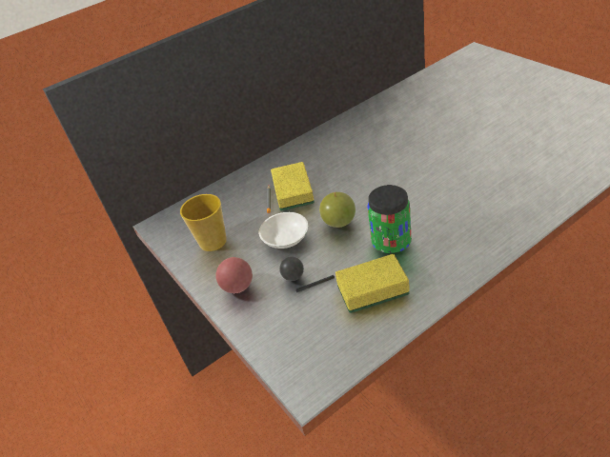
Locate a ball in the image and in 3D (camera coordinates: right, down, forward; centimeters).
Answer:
(291, 268), at (-2.4, 7.0, 97.1)

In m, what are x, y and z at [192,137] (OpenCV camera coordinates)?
(-0.281, -0.227, 1.413)

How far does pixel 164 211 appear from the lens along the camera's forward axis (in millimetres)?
1212

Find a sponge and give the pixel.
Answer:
(292, 186)

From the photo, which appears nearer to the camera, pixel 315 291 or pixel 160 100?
pixel 315 291

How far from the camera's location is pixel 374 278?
0.93 metres

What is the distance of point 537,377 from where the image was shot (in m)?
1.64

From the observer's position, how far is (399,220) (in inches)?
37.64

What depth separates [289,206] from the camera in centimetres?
114.6

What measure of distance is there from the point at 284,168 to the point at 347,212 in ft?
0.73

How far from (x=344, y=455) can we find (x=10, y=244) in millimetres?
1804

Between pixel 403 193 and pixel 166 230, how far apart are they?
499 mm

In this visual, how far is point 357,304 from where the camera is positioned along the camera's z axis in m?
0.92

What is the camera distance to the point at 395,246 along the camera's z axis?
99.2cm

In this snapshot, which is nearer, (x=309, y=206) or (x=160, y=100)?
(x=309, y=206)

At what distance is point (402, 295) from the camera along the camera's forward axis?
0.93 metres

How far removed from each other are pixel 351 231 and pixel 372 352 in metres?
0.28

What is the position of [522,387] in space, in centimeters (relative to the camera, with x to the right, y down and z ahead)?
(62.8, 46.1, 161.9)
